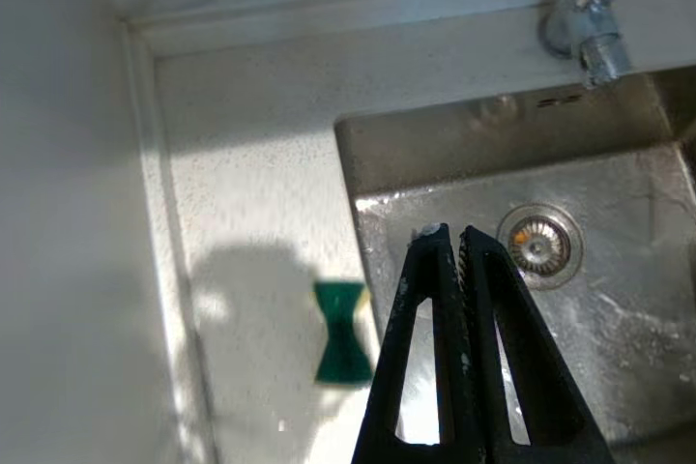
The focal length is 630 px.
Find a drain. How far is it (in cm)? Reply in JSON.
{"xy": [540, 236], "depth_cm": 85.0}
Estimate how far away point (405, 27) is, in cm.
71.0
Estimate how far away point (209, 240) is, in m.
0.630
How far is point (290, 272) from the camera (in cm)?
62.5
